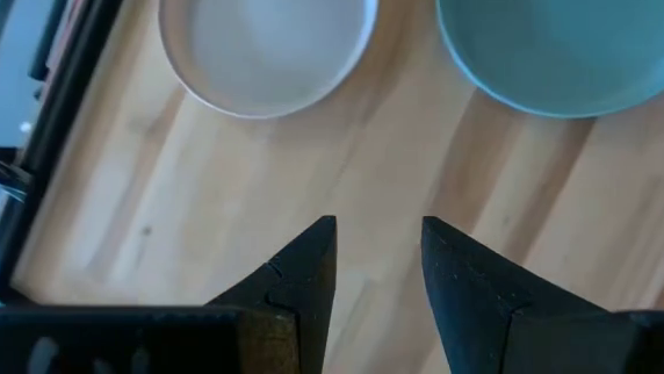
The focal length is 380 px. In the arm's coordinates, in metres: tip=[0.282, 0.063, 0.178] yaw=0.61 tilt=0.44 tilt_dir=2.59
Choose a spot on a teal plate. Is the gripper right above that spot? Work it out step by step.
Teal plate: at (577, 31)
Where the gripper would land: (409, 205)
Offset right in the image ≈ 0.125 m
Offset up in the image ≈ 0.126 m
Image right, in the arm's axes = (cos(yaw), sin(yaw)) = (cos(0.61), sin(0.61)) = (0.820, 0.573)
Image up, in the arm's axes = (-sin(yaw), cos(yaw)) = (-0.573, 0.820)
Move = offset right · image right + offset up · image up = 0.125 · (0.820, 0.573) + 0.126 · (-0.573, 0.820) = (0.030, 0.175) m
Goal = tip + move = (0.282, 0.063) + (0.030, 0.175) = (0.312, 0.238) m
Length of the move = √(0.030² + 0.175²) = 0.178 m
Lined up (within 0.02 m)? 0.178 ≥ 0.02, so no
